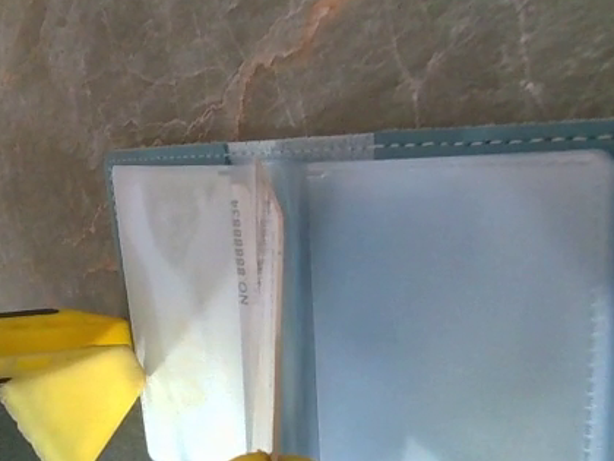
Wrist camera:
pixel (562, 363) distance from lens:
8.3 cm
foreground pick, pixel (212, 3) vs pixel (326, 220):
pixel (326, 220)
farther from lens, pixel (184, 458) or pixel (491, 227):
pixel (184, 458)
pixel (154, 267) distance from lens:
16.2 cm
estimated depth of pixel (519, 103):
9.1 cm
